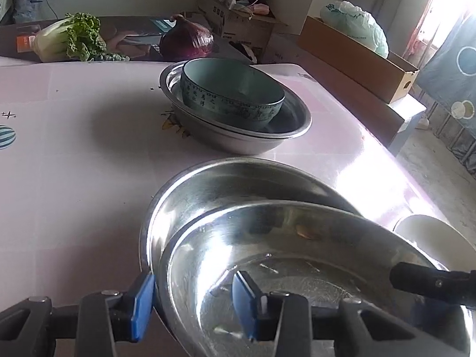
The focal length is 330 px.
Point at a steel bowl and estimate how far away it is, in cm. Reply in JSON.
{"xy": [317, 252], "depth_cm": 19.5}
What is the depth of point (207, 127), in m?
0.300
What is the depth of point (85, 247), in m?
0.227
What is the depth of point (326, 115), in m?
0.471
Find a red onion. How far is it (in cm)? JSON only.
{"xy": [187, 40], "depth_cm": 54.5}
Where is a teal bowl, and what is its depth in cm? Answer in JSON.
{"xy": [212, 94], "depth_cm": 30.4}
